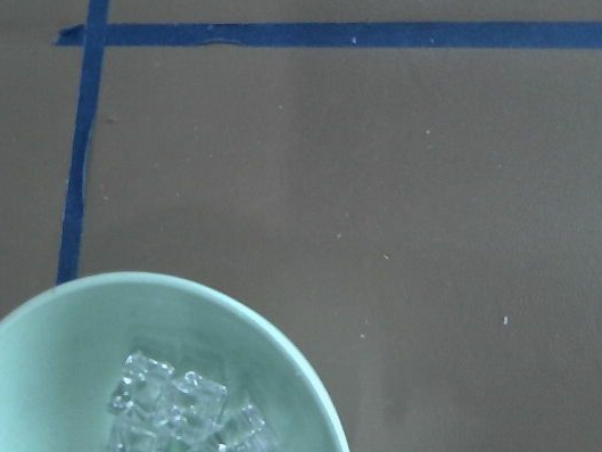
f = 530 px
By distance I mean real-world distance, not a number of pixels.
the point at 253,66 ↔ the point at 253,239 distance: 0.071 metres
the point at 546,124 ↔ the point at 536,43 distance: 0.031 metres
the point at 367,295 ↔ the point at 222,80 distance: 0.105 metres
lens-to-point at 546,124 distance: 0.189 metres
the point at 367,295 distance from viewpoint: 0.200 metres
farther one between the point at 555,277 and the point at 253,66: the point at 253,66
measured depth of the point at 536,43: 0.191 metres
